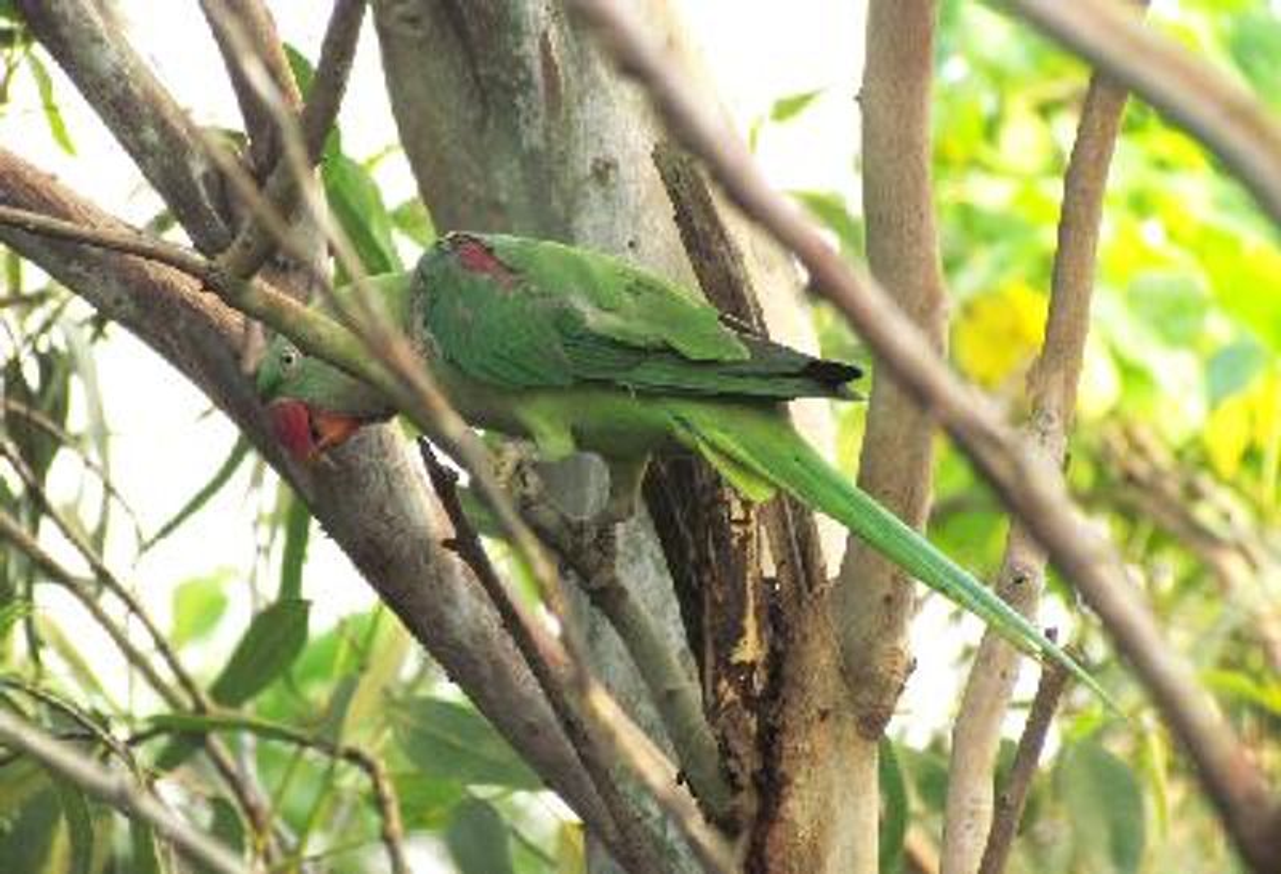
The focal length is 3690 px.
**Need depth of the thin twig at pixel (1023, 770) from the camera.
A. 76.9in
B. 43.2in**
A. 76.9in

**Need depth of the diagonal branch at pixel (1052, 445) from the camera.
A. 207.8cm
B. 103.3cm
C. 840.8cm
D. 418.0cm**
A. 207.8cm

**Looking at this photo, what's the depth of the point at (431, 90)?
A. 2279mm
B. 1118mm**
A. 2279mm

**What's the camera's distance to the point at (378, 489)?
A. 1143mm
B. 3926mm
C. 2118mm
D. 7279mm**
C. 2118mm

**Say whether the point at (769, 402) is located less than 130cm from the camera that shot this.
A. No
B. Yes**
A. No

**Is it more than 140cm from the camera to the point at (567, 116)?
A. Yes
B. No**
A. Yes

